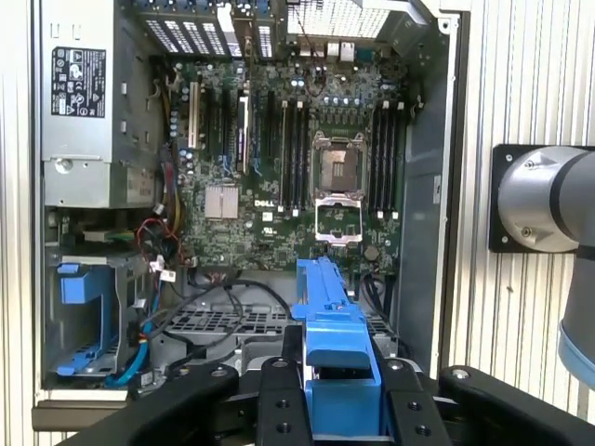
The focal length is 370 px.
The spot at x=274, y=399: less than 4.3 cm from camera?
No.
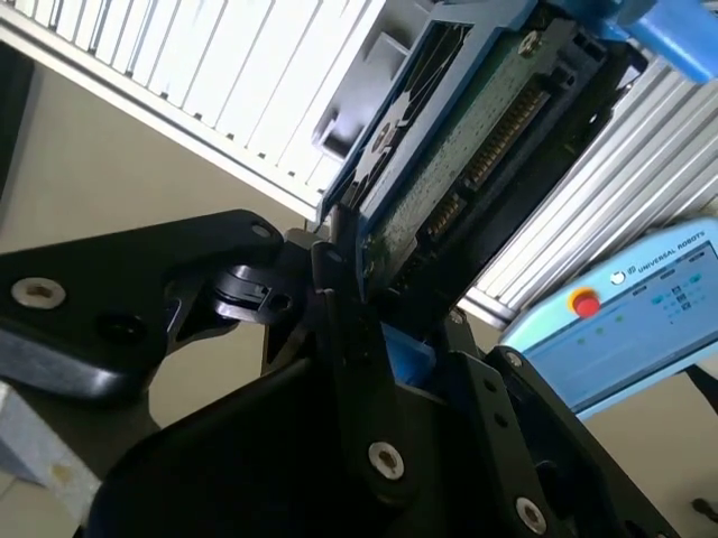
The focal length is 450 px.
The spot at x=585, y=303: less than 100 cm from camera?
Yes.
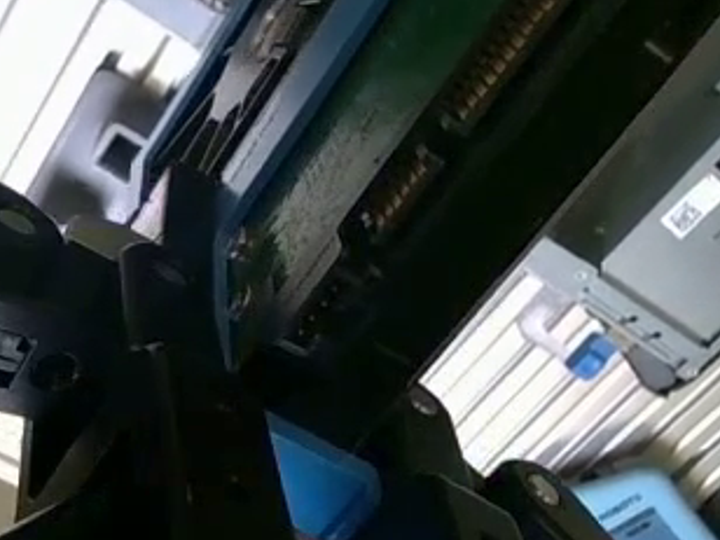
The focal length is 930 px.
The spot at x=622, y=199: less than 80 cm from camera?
Yes.
